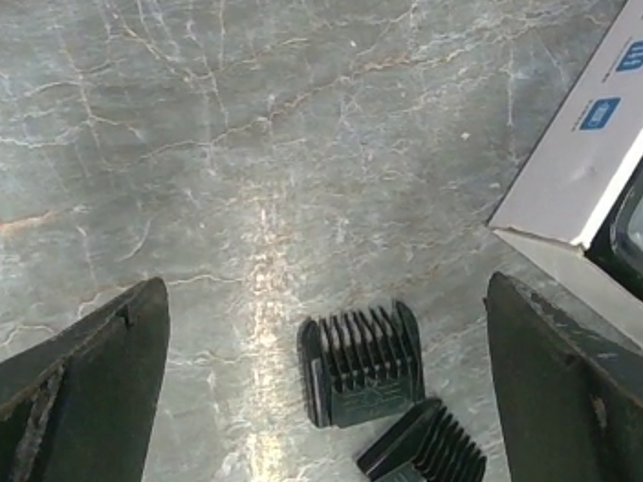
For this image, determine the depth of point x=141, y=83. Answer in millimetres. 257 mm.
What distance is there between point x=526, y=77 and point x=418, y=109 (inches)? Close to 2.1 in.
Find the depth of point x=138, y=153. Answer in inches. 10.2 in or so.
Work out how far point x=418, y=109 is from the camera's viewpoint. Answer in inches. 11.6 in or so.
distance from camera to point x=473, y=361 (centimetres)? It's about 32.0 cm away.
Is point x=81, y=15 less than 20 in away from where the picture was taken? yes
